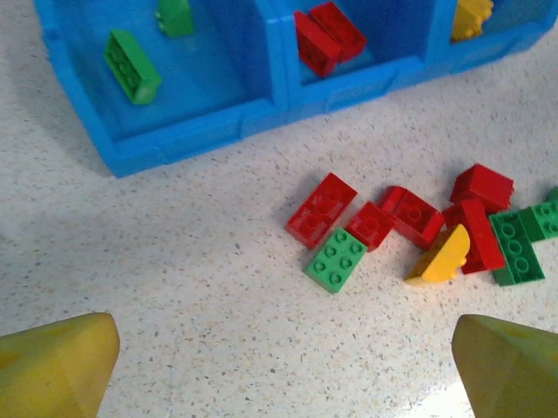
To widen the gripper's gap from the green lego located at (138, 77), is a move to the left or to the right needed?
Right
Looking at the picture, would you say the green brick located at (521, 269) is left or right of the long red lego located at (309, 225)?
Right
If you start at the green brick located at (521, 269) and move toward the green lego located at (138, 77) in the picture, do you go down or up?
Up
